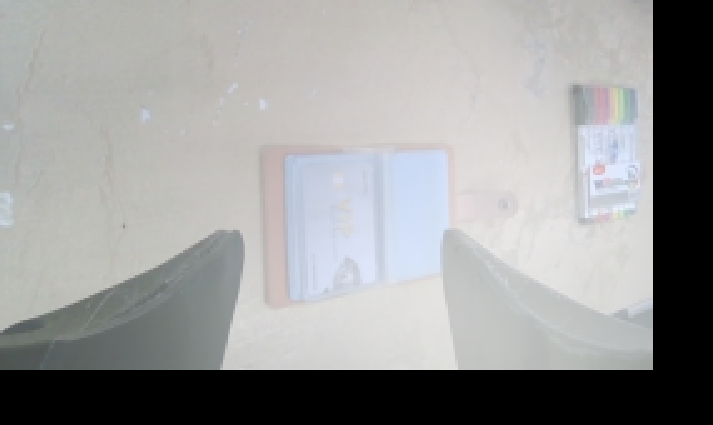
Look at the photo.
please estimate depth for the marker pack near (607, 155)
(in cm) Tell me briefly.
Approximately 44.9 cm.
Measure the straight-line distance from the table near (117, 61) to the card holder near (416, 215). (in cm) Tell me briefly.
Looks like 22.2 cm.
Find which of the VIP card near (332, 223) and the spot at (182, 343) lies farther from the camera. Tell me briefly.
I think the VIP card near (332, 223).
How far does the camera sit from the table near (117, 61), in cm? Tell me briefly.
It's 26.5 cm away.
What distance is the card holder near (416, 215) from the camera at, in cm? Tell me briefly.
Around 34.6 cm.
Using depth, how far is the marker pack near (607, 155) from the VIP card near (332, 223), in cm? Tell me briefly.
Straight line: 31.8 cm.
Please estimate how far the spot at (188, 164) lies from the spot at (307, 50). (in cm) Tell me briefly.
11.0 cm or so.
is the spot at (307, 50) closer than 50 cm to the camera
Yep.
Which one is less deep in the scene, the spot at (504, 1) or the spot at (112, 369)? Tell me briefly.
The nearer one is the spot at (112, 369).
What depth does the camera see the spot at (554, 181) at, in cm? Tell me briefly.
Its depth is about 43.2 cm.
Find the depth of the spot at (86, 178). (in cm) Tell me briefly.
It's roughly 26.0 cm from the lens.
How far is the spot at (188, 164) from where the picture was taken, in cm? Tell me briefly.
Around 28.3 cm.
